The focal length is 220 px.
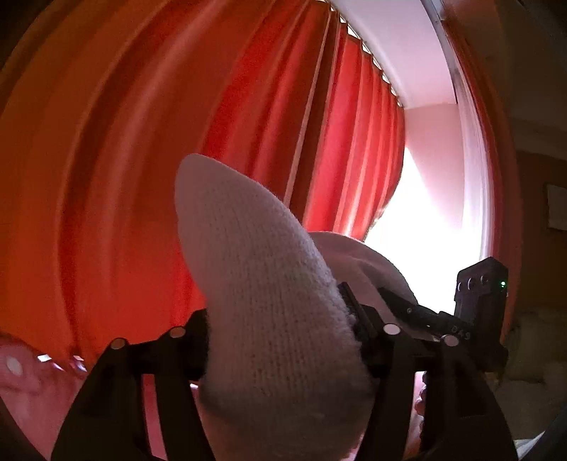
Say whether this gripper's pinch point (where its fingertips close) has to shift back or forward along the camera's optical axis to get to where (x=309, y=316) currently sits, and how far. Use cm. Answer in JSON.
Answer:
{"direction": "back", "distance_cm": 5.2}

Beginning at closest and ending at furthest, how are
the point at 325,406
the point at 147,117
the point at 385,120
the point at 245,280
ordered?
the point at 325,406 → the point at 245,280 → the point at 147,117 → the point at 385,120

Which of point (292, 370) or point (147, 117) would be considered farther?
point (147, 117)

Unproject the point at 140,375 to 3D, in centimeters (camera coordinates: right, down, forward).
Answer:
(-6.0, 6.1, 6.3)

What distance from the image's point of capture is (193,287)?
531 mm

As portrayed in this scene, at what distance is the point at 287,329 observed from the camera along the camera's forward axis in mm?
75

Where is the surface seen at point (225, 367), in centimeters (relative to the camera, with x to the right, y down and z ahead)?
(-2.2, 5.1, 6.9)

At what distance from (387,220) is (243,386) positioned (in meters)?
1.365

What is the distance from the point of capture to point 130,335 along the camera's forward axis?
438 millimetres

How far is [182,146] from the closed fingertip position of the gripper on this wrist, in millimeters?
457

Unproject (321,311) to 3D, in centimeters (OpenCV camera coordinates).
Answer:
(1.5, 3.1, 8.2)

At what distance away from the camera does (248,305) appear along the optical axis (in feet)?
0.267

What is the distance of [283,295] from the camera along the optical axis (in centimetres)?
8.3

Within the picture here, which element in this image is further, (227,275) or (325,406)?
(227,275)

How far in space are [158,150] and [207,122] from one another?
0.139m

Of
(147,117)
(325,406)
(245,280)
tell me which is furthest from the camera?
(147,117)

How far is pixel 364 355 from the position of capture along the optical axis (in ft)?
0.246

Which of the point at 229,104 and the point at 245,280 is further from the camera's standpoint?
the point at 229,104

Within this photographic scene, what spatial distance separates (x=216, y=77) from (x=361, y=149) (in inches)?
27.95

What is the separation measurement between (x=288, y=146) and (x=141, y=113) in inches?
16.06

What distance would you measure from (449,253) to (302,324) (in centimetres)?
138.3

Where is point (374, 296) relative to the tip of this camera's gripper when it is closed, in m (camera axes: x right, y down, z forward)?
(0.069, 0.014, 0.021)

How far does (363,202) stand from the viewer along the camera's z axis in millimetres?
1024

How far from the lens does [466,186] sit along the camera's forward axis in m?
0.997

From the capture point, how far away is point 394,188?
3.906 feet

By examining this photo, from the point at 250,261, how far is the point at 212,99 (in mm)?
528

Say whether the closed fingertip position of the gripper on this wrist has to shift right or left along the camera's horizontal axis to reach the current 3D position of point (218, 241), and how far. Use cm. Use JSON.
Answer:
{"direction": "left", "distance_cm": 3.0}
